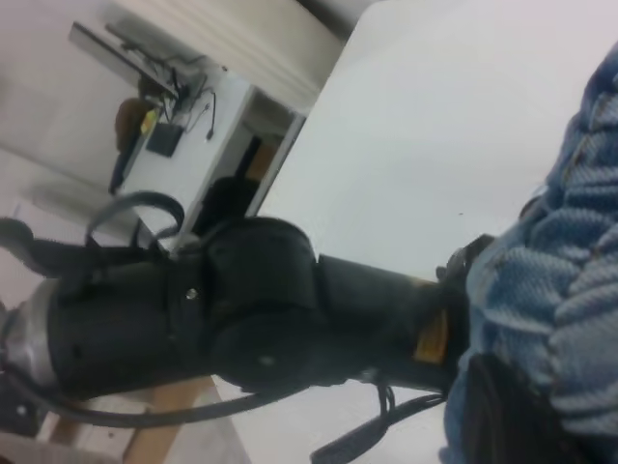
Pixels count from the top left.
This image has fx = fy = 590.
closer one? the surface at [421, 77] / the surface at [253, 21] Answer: It's the surface at [421, 77].
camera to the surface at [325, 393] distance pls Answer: The surface at [325, 393] sits about 62.5 cm away.
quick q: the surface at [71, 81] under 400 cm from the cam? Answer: Yes
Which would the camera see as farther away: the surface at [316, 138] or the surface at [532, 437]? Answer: Farther: the surface at [316, 138]
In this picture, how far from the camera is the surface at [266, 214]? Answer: 92.5 cm from the camera.
